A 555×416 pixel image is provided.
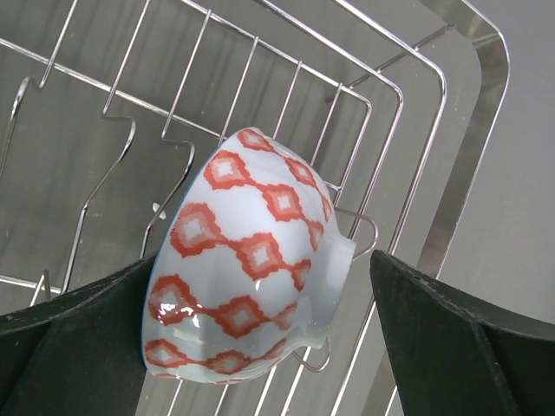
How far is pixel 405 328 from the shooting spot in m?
0.11

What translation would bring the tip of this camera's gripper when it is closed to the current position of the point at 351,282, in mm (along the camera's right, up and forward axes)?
(63, -37, 122)

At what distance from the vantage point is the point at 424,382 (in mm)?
94

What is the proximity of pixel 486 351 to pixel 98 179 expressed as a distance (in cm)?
20.4

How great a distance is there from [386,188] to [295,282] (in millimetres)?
190

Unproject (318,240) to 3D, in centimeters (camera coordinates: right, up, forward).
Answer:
(1.4, -1.0, 11.2)

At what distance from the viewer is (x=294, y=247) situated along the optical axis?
0.10 meters

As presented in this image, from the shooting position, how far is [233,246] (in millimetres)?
98

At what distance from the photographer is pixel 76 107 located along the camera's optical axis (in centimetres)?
19.1

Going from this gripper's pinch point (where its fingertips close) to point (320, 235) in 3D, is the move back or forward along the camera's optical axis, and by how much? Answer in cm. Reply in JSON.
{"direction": "back", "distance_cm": 3.6}

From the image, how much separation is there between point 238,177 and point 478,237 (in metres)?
0.29

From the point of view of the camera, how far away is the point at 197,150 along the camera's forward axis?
217 millimetres

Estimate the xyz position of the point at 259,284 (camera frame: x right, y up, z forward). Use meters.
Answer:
(-0.005, -0.022, 0.100)

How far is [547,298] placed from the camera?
0.36 metres

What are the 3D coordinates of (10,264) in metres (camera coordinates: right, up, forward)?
(-0.150, -0.030, 0.189)

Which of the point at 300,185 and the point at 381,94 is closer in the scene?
the point at 300,185

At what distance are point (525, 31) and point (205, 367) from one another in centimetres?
38.0

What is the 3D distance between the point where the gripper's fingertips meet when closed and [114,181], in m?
0.12

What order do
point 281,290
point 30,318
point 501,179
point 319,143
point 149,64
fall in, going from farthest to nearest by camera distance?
point 501,179, point 319,143, point 149,64, point 281,290, point 30,318

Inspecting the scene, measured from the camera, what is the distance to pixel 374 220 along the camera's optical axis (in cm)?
27.1

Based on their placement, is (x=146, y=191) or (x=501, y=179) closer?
(x=146, y=191)

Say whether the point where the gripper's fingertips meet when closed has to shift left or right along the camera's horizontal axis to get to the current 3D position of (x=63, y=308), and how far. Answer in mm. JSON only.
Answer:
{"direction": "left", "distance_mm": 50}

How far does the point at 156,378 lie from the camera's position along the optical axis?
0.739 ft

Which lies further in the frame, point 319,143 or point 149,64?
point 319,143

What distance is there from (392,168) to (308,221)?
18.5cm

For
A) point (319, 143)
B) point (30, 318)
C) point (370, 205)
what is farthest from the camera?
point (370, 205)

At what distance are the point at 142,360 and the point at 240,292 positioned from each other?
5.1cm
